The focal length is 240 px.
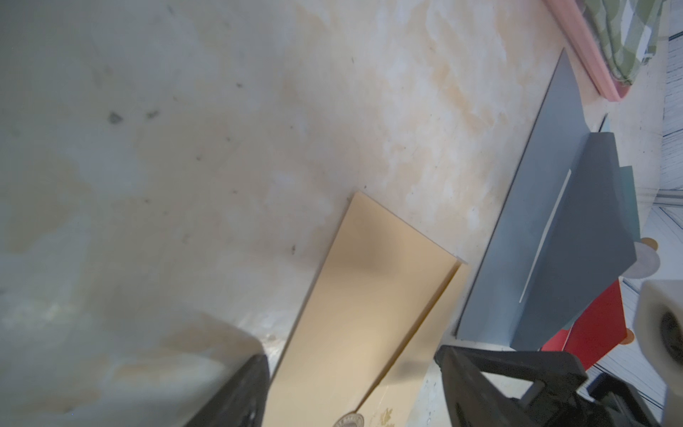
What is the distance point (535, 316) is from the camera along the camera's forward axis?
23.4 centimetres

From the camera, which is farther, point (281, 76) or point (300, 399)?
point (300, 399)

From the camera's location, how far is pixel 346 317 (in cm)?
11.0

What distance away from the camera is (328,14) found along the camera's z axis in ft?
0.257

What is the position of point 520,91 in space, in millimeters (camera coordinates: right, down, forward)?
(107, -80, 150)

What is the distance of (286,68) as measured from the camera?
0.075 metres

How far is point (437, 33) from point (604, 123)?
26.3cm

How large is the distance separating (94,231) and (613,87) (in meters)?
0.352

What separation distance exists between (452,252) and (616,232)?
0.186m

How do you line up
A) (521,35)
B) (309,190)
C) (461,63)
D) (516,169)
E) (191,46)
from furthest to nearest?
1. (516,169)
2. (521,35)
3. (461,63)
4. (309,190)
5. (191,46)

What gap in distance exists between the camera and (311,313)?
0.325 feet

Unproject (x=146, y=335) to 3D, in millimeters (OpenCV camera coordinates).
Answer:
(-59, 30, 70)

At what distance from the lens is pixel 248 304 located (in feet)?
0.275

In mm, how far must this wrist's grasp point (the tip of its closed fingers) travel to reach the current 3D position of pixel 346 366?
25

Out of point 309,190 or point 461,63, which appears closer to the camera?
point 309,190

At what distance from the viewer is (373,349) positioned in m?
0.125

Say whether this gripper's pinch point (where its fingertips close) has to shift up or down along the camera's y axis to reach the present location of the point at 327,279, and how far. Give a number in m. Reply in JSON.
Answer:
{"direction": "up", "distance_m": 0.029}

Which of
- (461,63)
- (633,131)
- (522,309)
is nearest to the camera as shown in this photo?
(461,63)

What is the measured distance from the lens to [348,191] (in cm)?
9.7

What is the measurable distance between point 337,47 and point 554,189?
8.94 inches

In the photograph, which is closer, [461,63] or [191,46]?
[191,46]

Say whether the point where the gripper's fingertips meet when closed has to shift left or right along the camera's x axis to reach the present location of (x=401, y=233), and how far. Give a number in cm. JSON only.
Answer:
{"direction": "right", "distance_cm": 2.6}

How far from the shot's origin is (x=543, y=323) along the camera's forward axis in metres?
0.229

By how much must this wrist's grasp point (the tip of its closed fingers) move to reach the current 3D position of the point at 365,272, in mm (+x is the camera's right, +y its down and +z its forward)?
(7, -31, 16)

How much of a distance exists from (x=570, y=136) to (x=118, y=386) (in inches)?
12.37

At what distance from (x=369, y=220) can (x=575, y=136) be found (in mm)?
229

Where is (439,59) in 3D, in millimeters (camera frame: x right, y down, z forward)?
(41, -71, 108)
